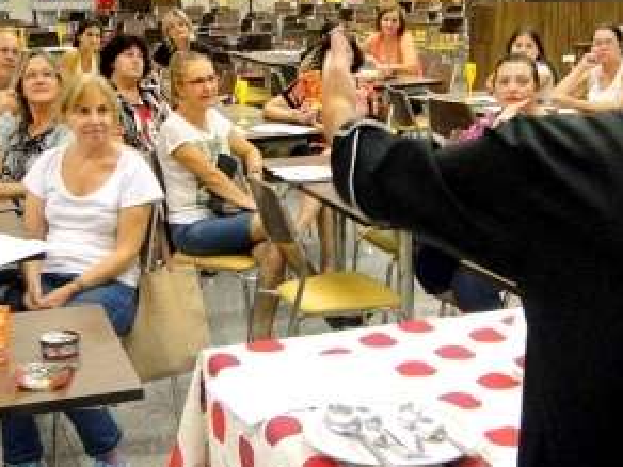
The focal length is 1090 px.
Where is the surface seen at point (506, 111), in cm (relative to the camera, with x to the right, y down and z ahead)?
(86, -54, 481)

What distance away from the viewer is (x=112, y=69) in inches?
206

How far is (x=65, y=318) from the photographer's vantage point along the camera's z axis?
258 cm

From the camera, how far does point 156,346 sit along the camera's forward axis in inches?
134

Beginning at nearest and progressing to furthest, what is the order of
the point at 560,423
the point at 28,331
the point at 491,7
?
1. the point at 560,423
2. the point at 28,331
3. the point at 491,7

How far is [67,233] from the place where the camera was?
3.57 metres

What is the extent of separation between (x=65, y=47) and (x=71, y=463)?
273 inches

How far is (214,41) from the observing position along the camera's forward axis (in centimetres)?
1190

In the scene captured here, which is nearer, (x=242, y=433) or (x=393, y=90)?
(x=242, y=433)

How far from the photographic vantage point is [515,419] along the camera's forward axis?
184 centimetres

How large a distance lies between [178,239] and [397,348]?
2307 mm

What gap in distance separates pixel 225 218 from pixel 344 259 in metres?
1.04

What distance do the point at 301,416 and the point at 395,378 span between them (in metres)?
0.25

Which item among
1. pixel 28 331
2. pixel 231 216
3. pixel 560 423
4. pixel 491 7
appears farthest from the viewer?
pixel 491 7

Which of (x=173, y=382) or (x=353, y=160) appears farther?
(x=173, y=382)

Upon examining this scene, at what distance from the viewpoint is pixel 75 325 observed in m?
2.53

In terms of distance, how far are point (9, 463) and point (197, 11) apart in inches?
498

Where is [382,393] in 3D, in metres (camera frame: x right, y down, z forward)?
(0.12, 0.28, 1.92)

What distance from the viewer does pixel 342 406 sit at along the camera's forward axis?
1.78 meters

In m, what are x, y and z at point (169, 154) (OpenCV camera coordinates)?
(-0.57, -0.32, 4.36)

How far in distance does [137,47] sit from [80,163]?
177cm

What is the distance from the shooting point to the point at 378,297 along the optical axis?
3778 millimetres

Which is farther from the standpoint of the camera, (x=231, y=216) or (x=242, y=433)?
(x=231, y=216)
